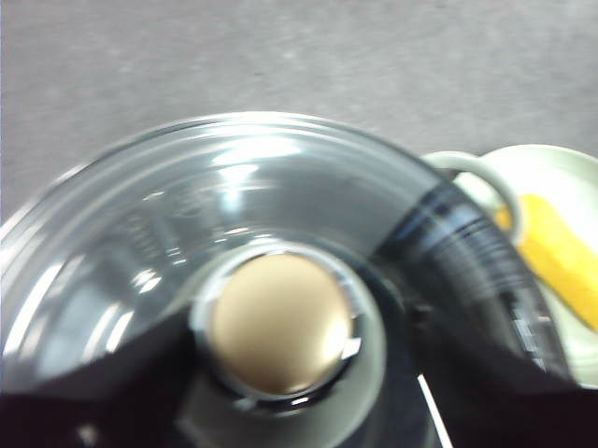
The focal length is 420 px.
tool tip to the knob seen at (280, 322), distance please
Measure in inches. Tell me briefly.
About 0.7 in straight-line.
